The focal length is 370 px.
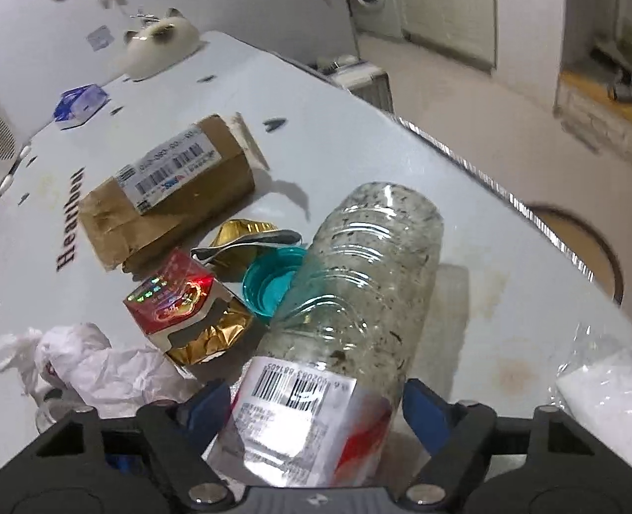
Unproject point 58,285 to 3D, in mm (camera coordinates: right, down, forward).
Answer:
(-248, 20, 294)

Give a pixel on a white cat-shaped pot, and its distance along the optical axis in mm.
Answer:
[159,44], 612 mm

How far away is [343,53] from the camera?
101.8cm

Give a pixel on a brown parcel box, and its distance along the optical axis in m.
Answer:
(171,200), 0.259 m

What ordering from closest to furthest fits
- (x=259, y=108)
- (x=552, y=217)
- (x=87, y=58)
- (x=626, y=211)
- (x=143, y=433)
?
(x=143, y=433) < (x=259, y=108) < (x=552, y=217) < (x=87, y=58) < (x=626, y=211)

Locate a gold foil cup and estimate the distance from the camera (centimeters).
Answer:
(243,240), 23.2 centimeters

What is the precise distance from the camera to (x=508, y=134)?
1457 mm

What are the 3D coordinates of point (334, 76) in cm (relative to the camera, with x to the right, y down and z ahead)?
(4.8, -48.4, 90.4)

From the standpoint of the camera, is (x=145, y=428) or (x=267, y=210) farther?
(x=267, y=210)

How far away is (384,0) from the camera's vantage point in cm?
216.4

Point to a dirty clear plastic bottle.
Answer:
(357, 295)

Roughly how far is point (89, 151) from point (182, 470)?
0.578 meters

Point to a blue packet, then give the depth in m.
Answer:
(79,103), 0.583 m

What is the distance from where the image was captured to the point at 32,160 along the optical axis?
590 millimetres

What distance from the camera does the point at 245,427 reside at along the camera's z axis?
11.2cm

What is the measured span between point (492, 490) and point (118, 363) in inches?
7.07

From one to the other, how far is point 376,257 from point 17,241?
49.7cm

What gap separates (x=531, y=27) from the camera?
1.312 metres

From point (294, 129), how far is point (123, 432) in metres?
0.324

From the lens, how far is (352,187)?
27.6 centimetres

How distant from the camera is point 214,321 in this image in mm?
196

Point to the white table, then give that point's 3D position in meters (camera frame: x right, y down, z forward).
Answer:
(490, 214), at (0.118, -0.031, 0.232)

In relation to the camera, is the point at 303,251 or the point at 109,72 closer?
the point at 303,251
